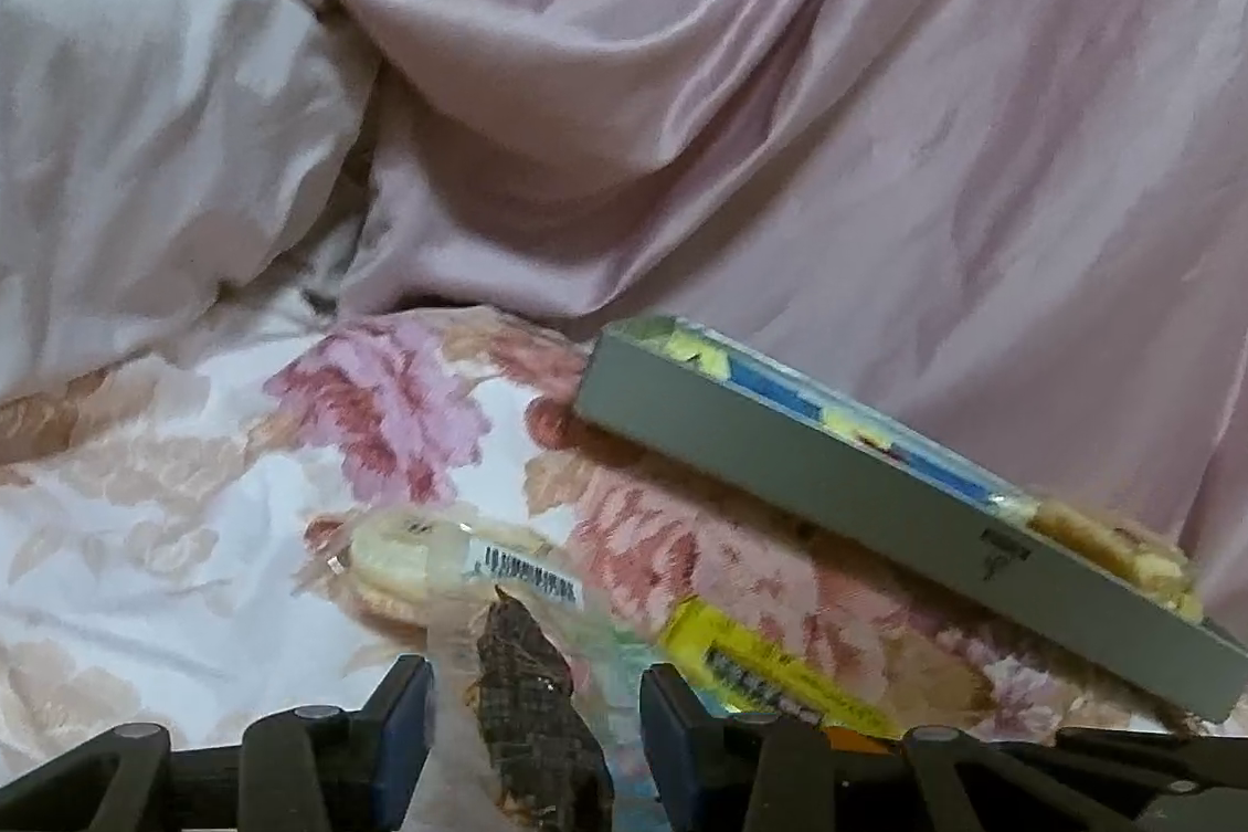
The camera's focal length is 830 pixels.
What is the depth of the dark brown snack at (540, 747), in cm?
13.8
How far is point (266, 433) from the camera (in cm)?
33.3
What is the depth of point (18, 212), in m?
0.22
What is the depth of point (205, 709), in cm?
19.6
